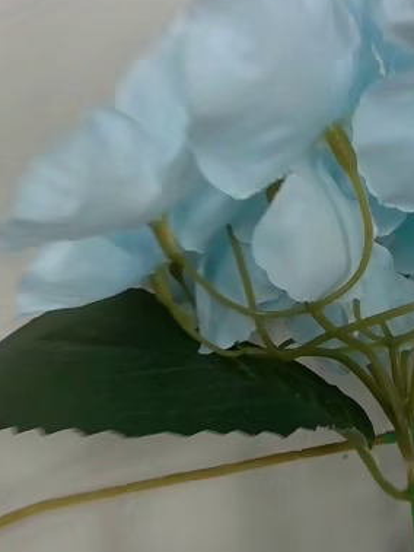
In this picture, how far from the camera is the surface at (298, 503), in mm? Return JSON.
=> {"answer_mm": 182}
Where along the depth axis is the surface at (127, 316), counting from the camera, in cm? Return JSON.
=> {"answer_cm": 14.0}
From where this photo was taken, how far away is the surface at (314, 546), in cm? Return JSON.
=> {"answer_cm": 18.3}
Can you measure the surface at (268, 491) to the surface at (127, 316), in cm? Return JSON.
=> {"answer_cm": 8.3}
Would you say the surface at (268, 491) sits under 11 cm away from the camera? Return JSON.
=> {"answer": false}
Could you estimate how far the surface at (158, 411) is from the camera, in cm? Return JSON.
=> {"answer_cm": 13.0}
